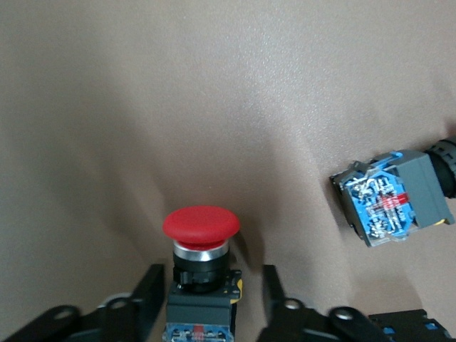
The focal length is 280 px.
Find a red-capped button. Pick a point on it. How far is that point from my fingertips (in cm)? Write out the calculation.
Where the fingertips would meet: pixel (212, 278), depth ≈ 16.4 cm
Red-capped button: pixel (200, 227), depth ≈ 13.2 cm
Forward = object depth - fingertip depth = 13.2 - 16.4 = -3.2 cm
Right of the fingertips ≈ -0.4 cm
Down from the fingertips ≈ -3.7 cm
Total distance = sqrt(forward^2 + right^2 + down^2) = sqrt((-3.2)^2 + (-0.4)^2 + (-3.7)^2) = 4.9 cm
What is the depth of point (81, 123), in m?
0.15
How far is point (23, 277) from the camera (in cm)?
17.1
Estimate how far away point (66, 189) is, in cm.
16.1
